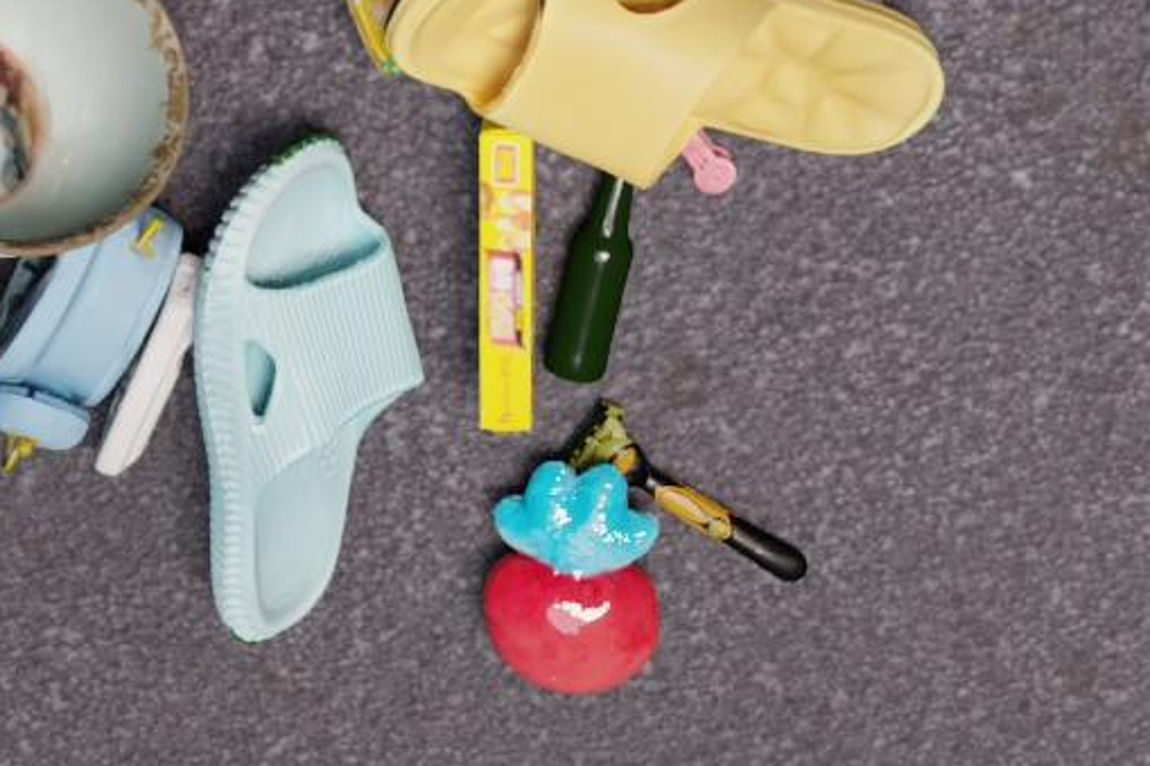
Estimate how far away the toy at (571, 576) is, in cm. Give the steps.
Edges: (565, 462), (565, 694)
Actual span across the view ≈ 12.0 cm
Span in the image = 694 − 462 = 232 px
Focal length ≈ 2070 px
Distance = focal length × actual span ÷ span in the image = 2070 × 12.0 ÷ 232 = 107.1 cm
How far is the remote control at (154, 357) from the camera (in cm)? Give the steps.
Edges: (200, 258), (106, 476)
Actual span across the view ≈ 11.8 cm
Span in the image = √((200 − 106)² + (476 − 258)²) = 237 px
Distance = focal length × actual span ÷ span in the image = 2070 × 11.8 ÷ 237 = 103.1 cm
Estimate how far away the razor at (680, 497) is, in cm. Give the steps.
Edges: (583, 428), (804, 576)
Actual span across the view ≈ 13.8 cm
Span in the image = √((804 − 583)² + (576 − 428)²) = 266 px
Distance = focal length × actual span ÷ span in the image = 2070 × 13.8 ÷ 266 = 107.4 cm
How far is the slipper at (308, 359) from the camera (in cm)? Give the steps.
Edges: (279, 156), (318, 601)
Actual span across the view ≈ 22.1 cm
Span in the image = √((318 − 279)² + (601 − 156)²) = 447 px
Distance = focal length × actual span ÷ span in the image = 2070 × 22.1 ÷ 447 = 102.3 cm
